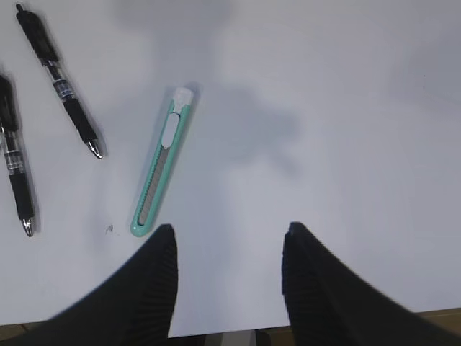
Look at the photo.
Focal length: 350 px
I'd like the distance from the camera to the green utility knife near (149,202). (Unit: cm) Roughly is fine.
Approximately 29 centimeters.
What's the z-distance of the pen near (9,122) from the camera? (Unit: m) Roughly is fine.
0.30 meters.
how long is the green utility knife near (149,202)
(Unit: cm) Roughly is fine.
Maybe 13 centimeters.
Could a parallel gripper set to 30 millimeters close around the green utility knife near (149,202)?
yes
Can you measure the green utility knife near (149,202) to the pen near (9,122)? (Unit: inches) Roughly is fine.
Roughly 5 inches.
